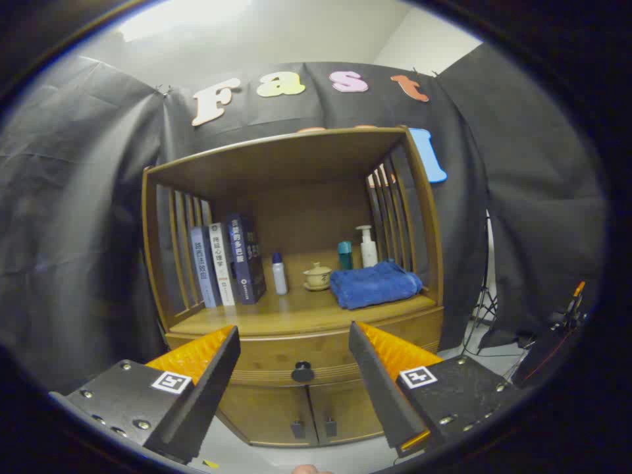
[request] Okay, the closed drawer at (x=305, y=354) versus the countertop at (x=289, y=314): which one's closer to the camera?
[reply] Going with the closed drawer.
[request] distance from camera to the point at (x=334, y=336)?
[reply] Maybe 31.7 centimeters.
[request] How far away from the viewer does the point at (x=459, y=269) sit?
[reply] 80.5 centimeters or so.
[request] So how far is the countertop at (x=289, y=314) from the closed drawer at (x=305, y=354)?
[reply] Around 11.8 centimeters.
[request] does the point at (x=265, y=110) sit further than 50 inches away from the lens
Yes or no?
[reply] no
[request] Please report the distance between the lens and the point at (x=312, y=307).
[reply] Estimated at 44.7 centimeters.
